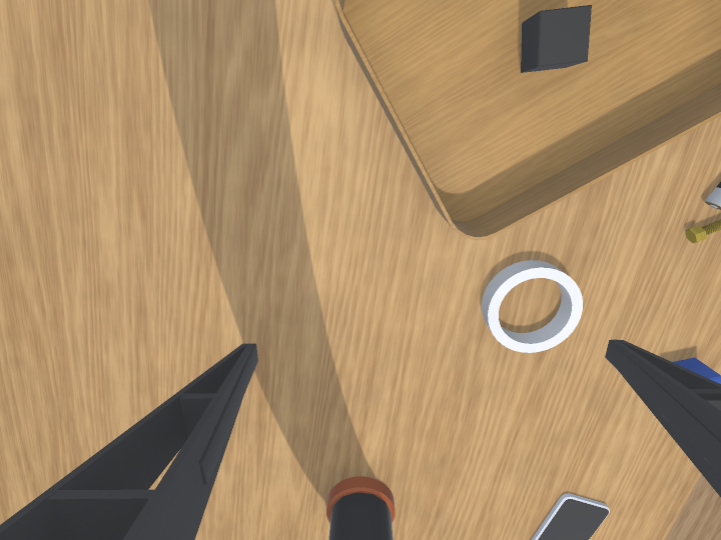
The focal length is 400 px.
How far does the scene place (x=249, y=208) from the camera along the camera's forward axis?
412mm

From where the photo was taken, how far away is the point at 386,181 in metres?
0.40

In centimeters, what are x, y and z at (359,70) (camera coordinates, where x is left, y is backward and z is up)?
(0.0, -36.9, 18.2)

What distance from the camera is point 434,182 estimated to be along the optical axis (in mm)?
399

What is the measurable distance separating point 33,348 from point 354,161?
429 millimetres

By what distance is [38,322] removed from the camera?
0.46 m

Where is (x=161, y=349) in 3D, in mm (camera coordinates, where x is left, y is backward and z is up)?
(230, -468, -92)

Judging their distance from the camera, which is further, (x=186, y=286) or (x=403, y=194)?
(x=186, y=286)

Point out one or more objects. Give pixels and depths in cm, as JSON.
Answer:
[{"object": "bin", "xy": [535, 119], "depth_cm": 37.9}, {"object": "bolt", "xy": [702, 232], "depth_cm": 40.2}, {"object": "block", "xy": [556, 39], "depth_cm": 32.2}, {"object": "phone", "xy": [572, 519], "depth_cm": 54.2}]

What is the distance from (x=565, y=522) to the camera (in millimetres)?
543

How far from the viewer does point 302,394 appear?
0.49 metres

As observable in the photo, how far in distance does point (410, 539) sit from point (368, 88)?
1.914ft

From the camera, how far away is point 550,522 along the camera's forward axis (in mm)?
544

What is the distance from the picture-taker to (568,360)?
0.47 meters

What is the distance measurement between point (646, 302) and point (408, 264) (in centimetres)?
26.7

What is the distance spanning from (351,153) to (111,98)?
23.0 centimetres

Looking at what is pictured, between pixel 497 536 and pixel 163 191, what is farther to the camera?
pixel 497 536
